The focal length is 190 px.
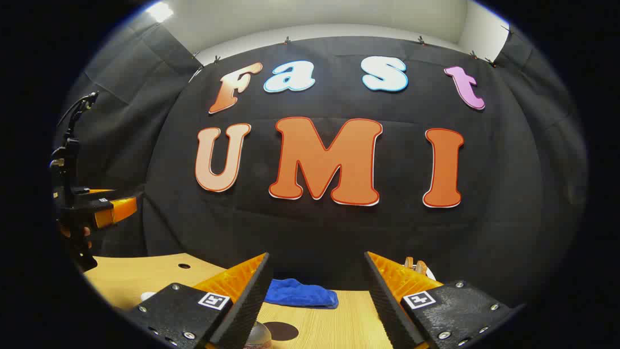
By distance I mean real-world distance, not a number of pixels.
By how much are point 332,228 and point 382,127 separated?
0.423 metres

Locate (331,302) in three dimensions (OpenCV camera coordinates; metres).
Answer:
(0.063, 0.452, 0.434)

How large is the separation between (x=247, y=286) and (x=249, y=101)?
2.715 feet

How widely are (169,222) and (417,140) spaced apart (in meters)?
1.153

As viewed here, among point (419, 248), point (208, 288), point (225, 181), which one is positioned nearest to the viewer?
point (208, 288)

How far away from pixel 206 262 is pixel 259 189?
0.487 meters

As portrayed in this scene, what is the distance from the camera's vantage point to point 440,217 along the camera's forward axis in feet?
1.583

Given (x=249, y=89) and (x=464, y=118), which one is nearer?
(x=464, y=118)

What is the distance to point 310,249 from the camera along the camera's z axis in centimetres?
57.4

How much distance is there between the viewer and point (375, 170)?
1.828 feet

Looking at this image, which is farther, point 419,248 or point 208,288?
point 419,248

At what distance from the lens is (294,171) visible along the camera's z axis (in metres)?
0.611

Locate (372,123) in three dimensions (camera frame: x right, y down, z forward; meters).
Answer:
(0.217, -0.204, 0.588)

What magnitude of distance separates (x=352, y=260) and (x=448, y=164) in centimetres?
50.5

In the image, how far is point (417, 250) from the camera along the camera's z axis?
0.489m

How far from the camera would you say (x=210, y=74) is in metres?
0.917

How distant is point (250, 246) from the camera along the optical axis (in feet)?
2.007

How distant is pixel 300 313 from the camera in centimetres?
39.8

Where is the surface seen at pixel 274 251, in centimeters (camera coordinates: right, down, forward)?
(-12.8, 31.3, 59.5)

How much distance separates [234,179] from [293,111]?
0.377 meters

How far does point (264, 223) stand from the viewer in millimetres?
610

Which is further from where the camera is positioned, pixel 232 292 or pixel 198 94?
pixel 198 94

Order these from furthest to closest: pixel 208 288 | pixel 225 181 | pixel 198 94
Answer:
pixel 198 94
pixel 225 181
pixel 208 288
